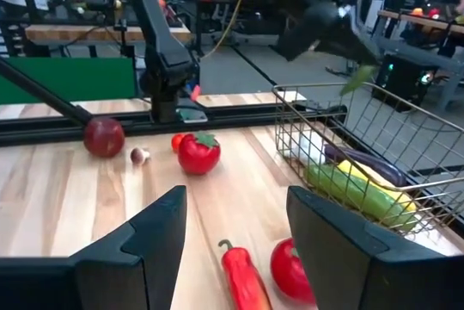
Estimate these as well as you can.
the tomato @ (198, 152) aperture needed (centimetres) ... 6.7
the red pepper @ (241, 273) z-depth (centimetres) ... 28.7
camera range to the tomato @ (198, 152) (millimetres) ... 437
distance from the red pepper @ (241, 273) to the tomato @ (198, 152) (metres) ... 0.202
